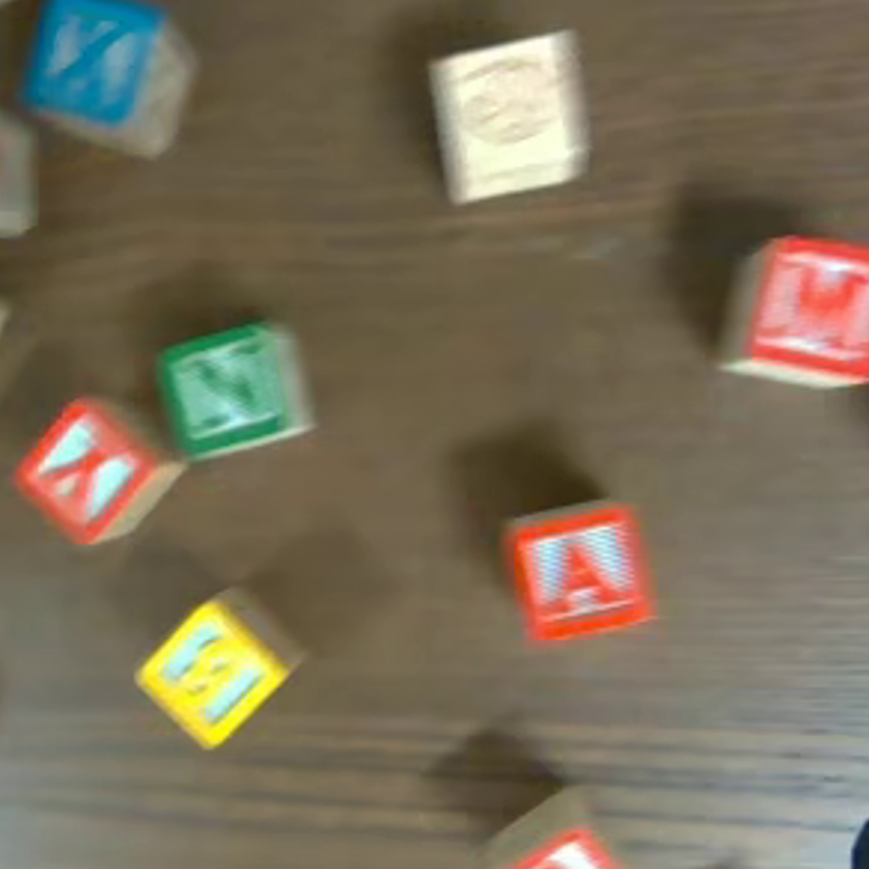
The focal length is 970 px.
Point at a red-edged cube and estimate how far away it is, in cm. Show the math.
Location: (578, 566)
Opposite edges: (515, 584), (640, 559)
Size in the image = √((640 - 515)² + (584 - 559)²) = 127 px
True size ≈ 3.2 cm
Depth = focal length · true size / size in the image = 970 · 3.2 / 127 = 24.4 cm
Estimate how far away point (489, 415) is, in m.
0.277
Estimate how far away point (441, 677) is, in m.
0.286
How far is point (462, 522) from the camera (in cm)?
28.1
